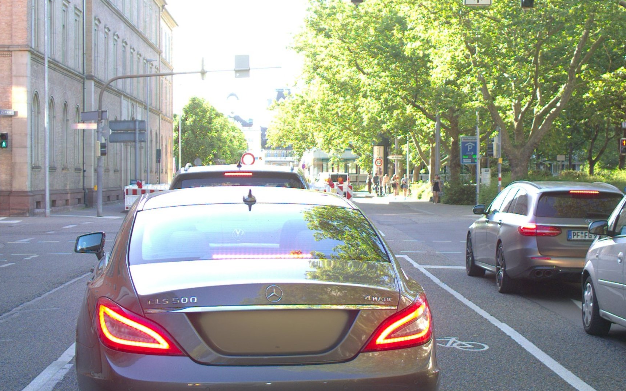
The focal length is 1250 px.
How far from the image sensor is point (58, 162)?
4778 centimetres

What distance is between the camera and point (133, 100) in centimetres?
6667

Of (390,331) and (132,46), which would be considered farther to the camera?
(132,46)

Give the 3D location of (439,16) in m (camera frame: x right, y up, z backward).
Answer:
(5.08, 7.14, -49.96)

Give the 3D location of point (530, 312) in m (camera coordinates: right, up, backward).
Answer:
(2.45, -1.32, -14.09)

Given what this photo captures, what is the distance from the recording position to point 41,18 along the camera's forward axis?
4442 centimetres

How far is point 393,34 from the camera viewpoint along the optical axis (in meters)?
66.0

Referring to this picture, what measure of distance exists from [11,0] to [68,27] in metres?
5.81

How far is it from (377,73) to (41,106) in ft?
104

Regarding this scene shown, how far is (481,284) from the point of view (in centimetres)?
1776

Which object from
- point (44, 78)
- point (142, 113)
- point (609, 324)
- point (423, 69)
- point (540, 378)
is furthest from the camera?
point (142, 113)

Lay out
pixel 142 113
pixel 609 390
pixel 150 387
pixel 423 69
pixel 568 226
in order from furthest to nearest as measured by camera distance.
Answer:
pixel 142 113 → pixel 423 69 → pixel 568 226 → pixel 609 390 → pixel 150 387

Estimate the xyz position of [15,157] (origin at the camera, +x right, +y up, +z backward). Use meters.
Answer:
(-10.59, 1.35, -44.23)

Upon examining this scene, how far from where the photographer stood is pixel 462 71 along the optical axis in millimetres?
54914

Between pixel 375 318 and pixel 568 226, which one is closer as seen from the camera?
pixel 375 318

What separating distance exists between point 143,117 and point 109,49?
13.1m

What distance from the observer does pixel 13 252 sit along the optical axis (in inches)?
988

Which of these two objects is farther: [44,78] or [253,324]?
[44,78]

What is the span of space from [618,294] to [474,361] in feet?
6.29

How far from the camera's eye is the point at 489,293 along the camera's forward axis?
54.1ft

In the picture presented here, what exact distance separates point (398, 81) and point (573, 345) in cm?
6001

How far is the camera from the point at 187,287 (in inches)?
222

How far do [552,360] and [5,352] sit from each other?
4.68 m
